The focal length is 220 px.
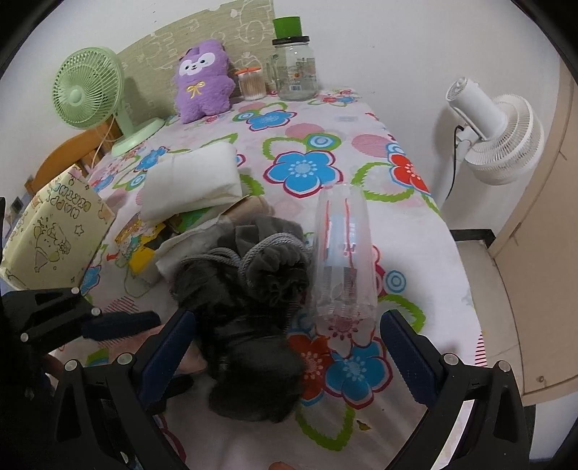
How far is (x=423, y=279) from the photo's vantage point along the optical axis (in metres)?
0.13

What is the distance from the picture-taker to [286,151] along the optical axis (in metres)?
0.25

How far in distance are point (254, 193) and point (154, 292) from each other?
0.13 meters

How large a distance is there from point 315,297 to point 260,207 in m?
0.08

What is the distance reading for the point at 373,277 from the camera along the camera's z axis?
0.12 metres

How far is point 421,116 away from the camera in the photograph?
0.48m

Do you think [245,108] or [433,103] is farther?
[433,103]

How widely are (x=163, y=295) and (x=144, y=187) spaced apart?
9.7 centimetres

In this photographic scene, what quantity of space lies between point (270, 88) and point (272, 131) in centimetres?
27.4

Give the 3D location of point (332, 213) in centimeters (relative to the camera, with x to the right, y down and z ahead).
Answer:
(2.9, -2.3, 14.3)

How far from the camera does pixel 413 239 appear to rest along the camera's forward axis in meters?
0.15

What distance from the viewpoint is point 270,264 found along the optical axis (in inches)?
4.50

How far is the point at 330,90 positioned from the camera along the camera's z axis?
41.3 centimetres

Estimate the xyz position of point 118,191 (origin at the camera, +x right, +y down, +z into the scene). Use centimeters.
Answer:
(-27.4, -9.2, 27.7)

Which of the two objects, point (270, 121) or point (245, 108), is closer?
point (270, 121)

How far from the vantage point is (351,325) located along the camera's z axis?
123mm

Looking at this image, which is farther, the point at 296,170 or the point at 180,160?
the point at 296,170
